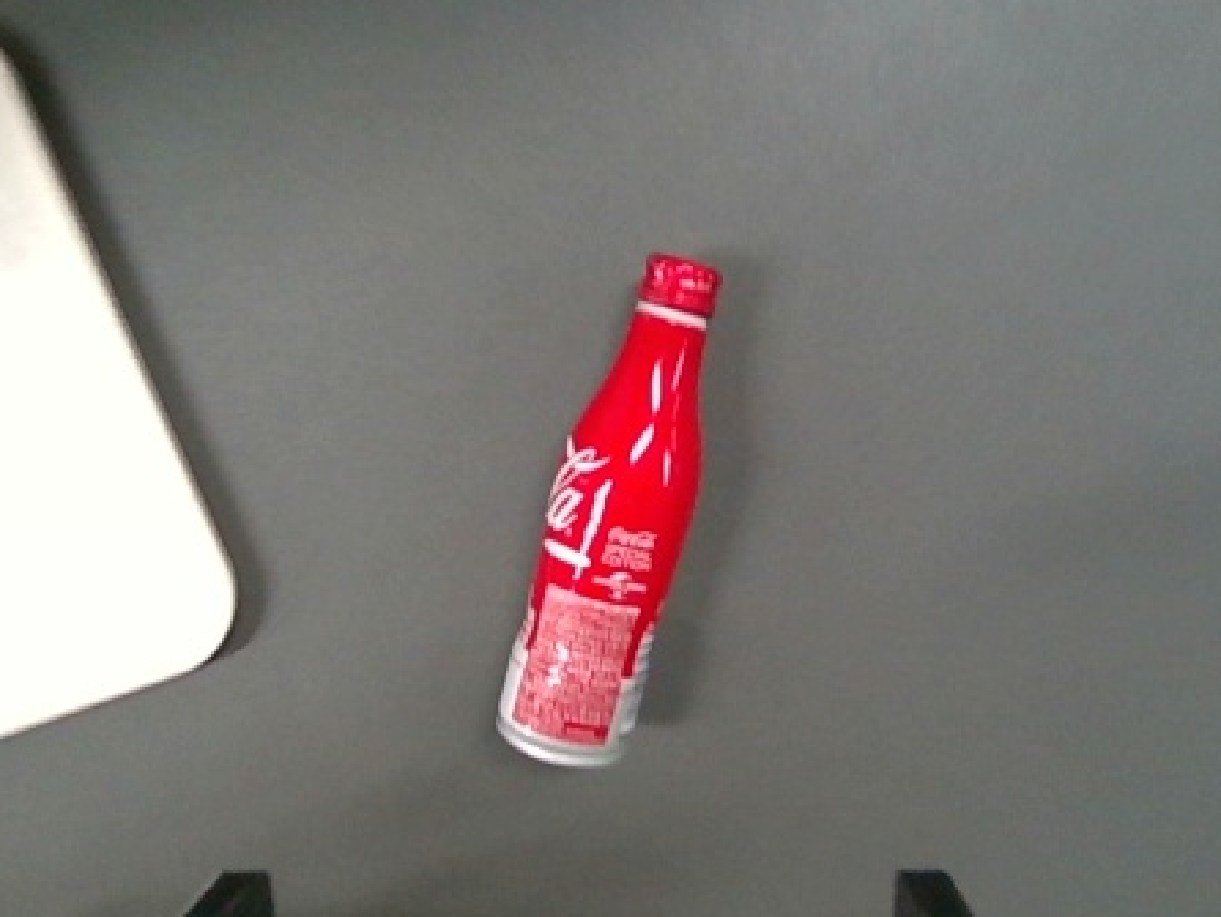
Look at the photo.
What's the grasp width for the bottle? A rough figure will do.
5cm
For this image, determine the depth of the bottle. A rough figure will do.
37cm
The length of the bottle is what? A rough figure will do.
19cm
